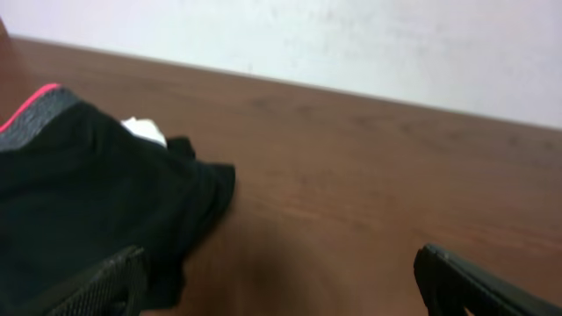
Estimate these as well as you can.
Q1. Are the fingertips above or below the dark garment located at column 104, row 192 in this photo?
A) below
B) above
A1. A) below

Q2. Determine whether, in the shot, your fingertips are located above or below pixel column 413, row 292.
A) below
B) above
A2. B) above

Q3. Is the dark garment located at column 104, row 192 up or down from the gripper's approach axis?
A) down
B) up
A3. A) down

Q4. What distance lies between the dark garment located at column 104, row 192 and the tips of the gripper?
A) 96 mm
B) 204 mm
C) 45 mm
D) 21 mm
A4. B) 204 mm

